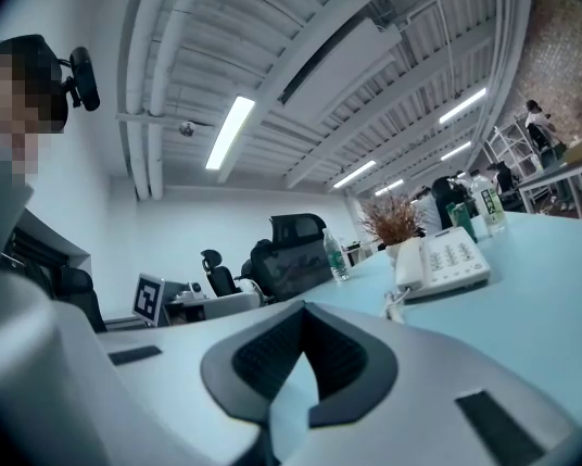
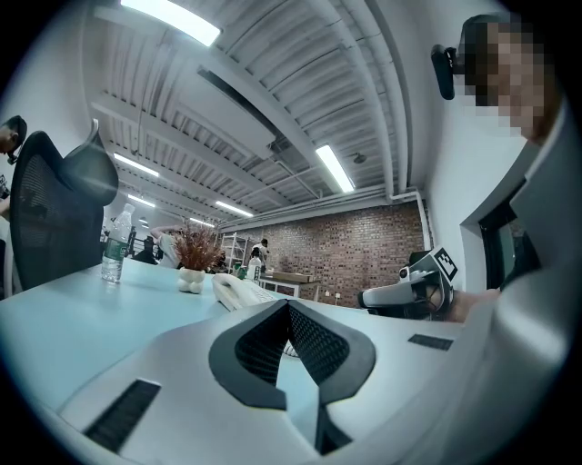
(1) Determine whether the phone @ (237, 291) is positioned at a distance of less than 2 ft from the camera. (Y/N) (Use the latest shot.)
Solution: Y.
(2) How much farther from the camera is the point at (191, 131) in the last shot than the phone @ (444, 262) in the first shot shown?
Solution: 5.4 ft.
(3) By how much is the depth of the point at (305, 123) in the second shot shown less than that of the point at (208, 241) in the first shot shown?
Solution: 3.1 ft.
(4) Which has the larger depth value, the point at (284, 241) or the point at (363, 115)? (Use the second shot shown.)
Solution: The point at (284, 241).
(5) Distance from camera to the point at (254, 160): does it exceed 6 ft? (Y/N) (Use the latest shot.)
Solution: Y.
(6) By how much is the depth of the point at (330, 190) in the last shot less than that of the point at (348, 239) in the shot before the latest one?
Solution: 3.8 ft.
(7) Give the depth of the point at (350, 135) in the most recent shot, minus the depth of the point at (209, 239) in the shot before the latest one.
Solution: -3.0 ft.
